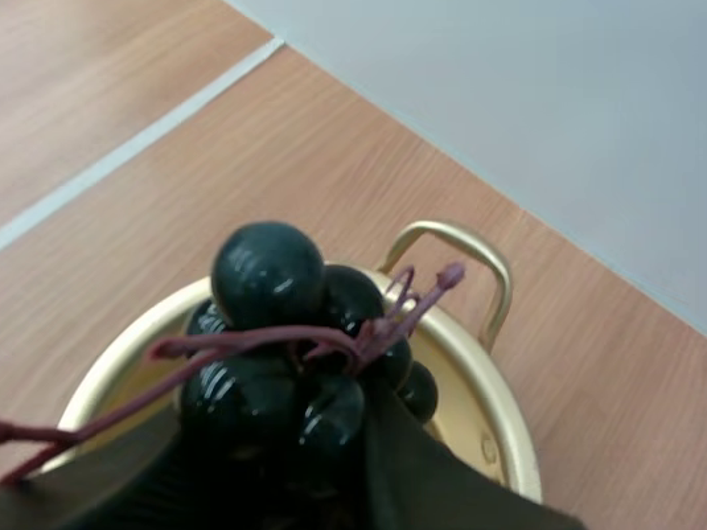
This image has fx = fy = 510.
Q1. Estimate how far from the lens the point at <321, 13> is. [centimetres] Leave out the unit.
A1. 33.8

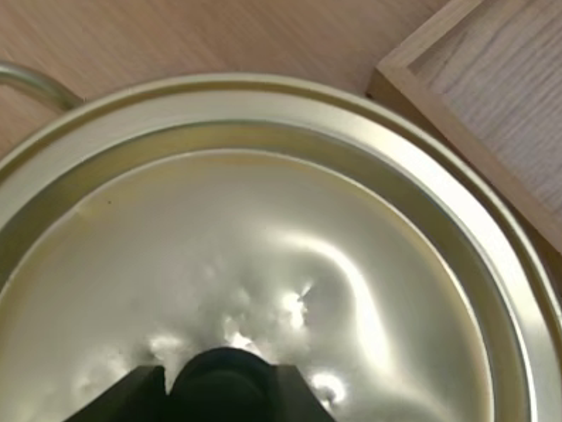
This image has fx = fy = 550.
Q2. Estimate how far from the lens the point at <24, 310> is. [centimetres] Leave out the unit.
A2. 14.2

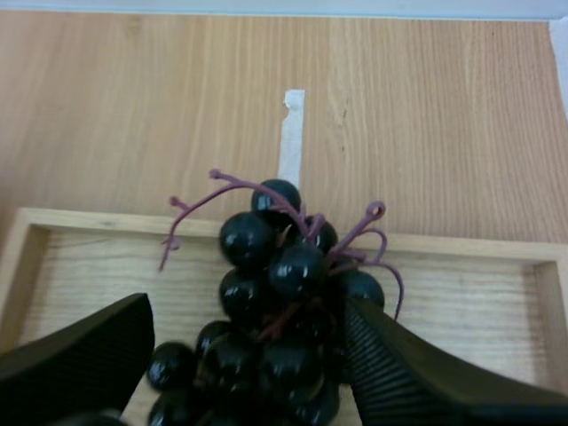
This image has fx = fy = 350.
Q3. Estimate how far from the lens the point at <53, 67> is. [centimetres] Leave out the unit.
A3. 22.1

